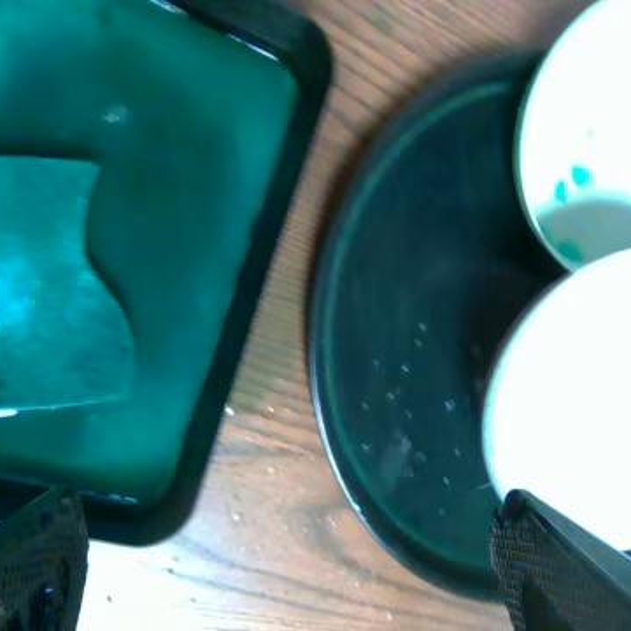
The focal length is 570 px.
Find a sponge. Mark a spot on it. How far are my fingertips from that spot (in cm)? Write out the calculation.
Where the fingertips would meet: pixel (285, 518), depth ≈ 9.5 cm
Sponge: pixel (9, 211), depth ≈ 25.5 cm
Ahead = object depth - fingertip depth = 25.5 - 9.5 = 16.0 cm
Right of the fingertips ≈ -12.5 cm
Down from the fingertips ≈ -8.1 cm
Straight-line distance = sqrt(ahead^2 + right^2 + down^2) = sqrt(16.0^2 + (-12.5)^2 + (-8.1)^2) = 21.9 cm
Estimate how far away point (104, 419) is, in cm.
29.4
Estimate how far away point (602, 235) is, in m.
0.38
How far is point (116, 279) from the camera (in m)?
0.29
